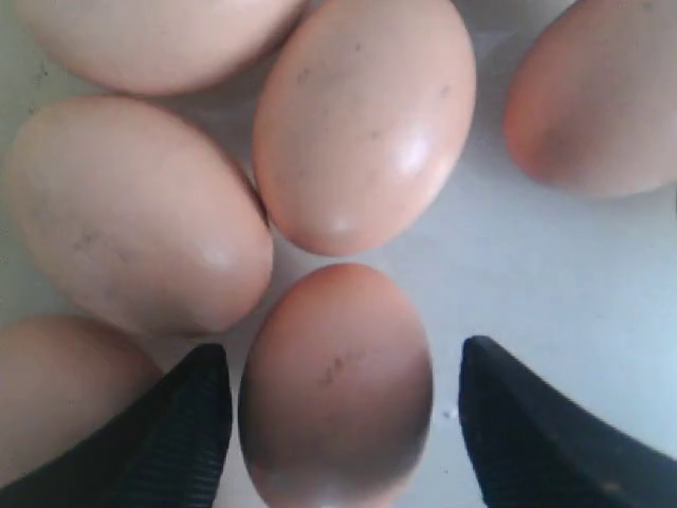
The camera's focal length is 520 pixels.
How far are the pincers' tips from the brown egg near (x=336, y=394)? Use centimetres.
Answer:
~2.2 cm
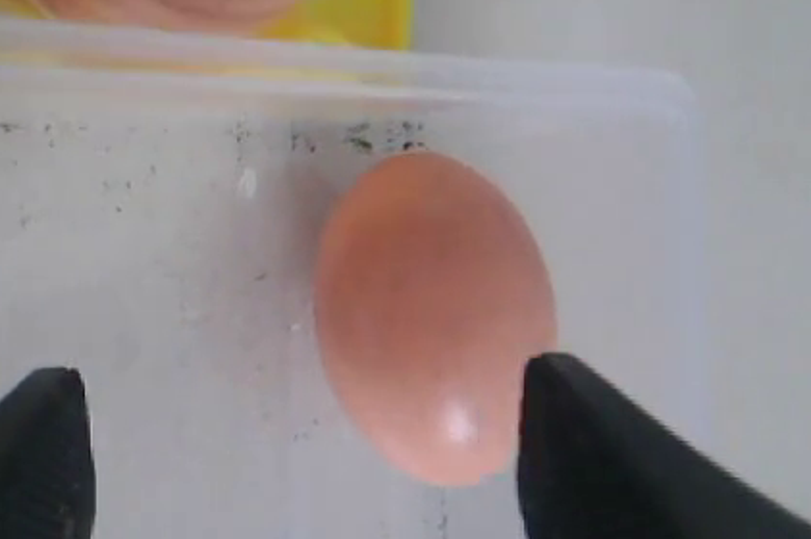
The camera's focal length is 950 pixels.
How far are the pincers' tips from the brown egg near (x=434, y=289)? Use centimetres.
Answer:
~3.9 cm
